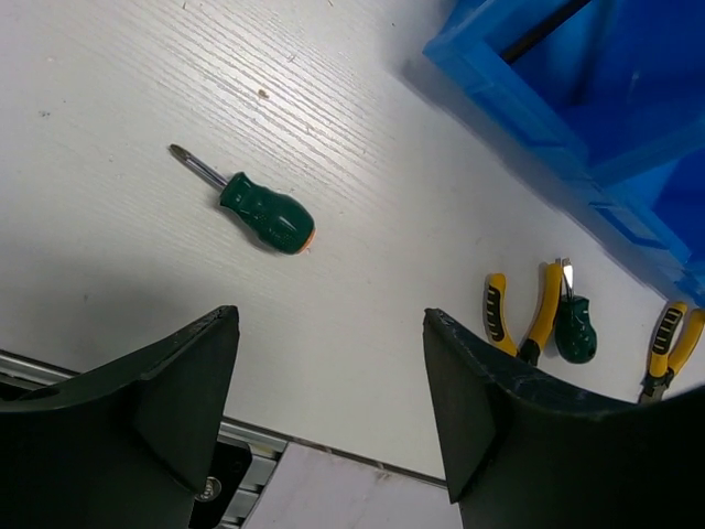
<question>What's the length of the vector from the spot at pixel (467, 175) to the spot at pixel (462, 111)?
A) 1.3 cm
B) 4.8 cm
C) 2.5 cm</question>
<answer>B</answer>
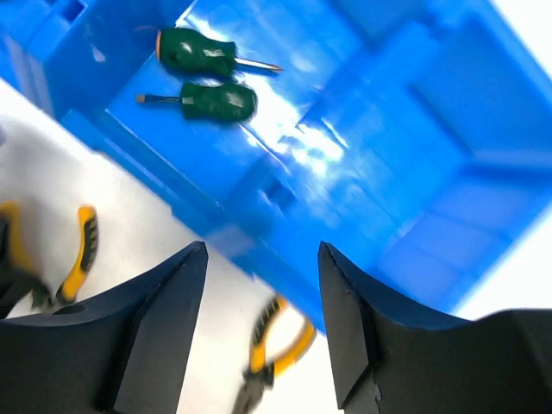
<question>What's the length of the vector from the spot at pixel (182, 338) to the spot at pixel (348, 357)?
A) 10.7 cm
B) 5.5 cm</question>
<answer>B</answer>
